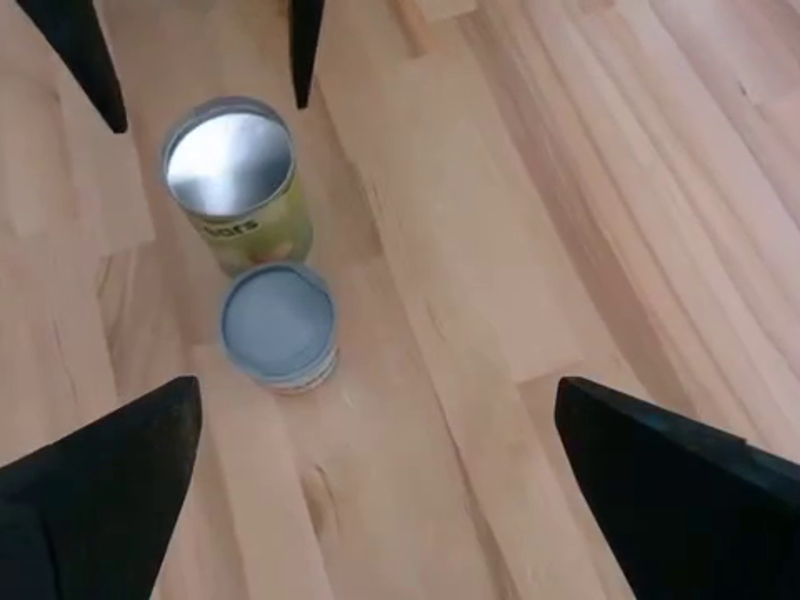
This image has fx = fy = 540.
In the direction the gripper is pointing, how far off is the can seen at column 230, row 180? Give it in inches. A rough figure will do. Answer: It's 7 in.
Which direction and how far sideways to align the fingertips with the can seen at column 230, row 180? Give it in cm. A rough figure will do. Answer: I'd say 6 cm to the left.
